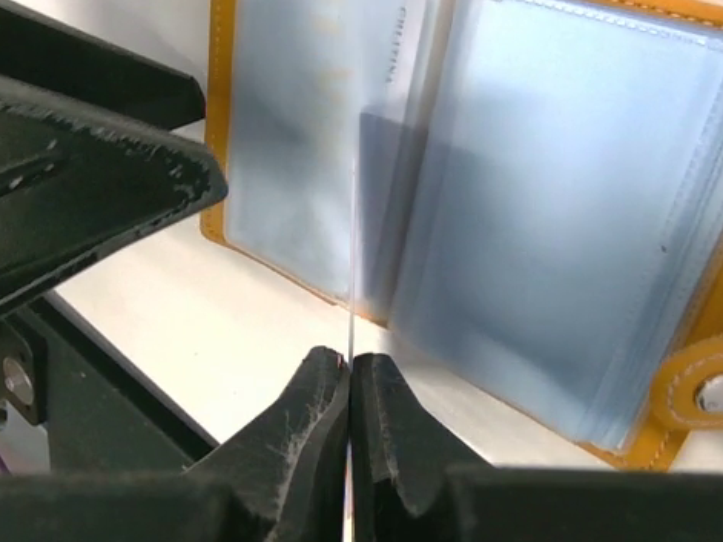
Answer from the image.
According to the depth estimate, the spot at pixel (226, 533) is 0.041 m from the camera.
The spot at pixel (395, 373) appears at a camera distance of 0.123 m.
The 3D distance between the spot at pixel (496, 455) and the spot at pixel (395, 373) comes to 0.083 m.
